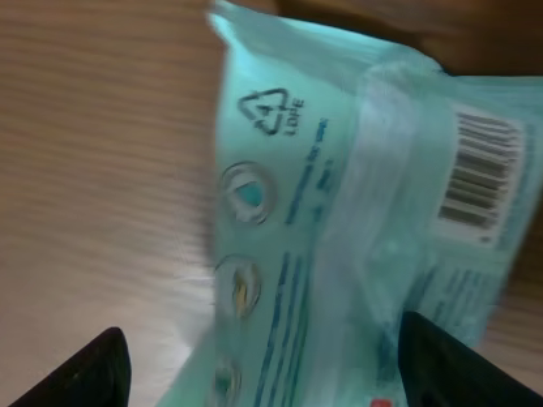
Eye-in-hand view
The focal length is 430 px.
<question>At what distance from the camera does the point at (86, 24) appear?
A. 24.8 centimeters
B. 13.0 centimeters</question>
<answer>B.</answer>
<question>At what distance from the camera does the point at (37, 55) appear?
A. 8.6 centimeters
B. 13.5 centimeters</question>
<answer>B.</answer>
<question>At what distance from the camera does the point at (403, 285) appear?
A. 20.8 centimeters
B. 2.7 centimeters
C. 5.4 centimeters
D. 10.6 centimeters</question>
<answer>D.</answer>
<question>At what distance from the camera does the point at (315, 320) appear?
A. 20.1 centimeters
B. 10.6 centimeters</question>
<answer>B.</answer>
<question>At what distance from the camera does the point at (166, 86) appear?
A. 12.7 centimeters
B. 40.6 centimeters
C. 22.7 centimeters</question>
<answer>A.</answer>
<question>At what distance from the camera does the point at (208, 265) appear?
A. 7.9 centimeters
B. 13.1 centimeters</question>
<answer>B.</answer>
